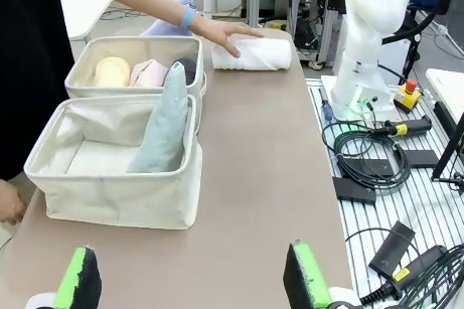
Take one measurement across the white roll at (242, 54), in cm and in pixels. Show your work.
Physical size ≈ 21.5 cm
Edge pixels: (212, 54), (291, 54)
Size in pixels = 291 - 212 = 79 px
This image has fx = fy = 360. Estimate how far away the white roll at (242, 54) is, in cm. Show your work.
Distance from the camera = focal length * physical size / size in pixels = 360 * 21.5 / 79 = 98.0 cm
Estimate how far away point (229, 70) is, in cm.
97.6
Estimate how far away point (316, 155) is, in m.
0.735
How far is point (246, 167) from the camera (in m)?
0.720
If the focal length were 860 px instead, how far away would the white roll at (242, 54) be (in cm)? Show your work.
Distance from the camera = focal length * physical size / size in pixels = 860 * 21.5 / 79 = 234.1 cm
